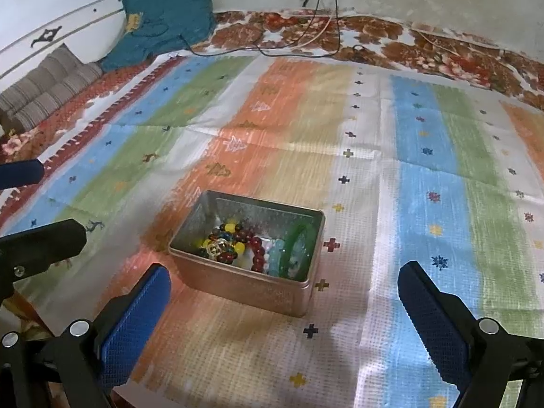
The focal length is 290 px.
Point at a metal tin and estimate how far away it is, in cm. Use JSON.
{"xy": [243, 287], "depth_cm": 26.0}
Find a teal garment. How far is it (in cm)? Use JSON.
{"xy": [165, 17], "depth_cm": 87.7}
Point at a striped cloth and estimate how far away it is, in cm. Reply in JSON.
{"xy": [432, 182], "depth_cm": 40.9}
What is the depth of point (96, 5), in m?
0.808
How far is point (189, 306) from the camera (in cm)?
27.8
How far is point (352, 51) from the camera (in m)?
0.799
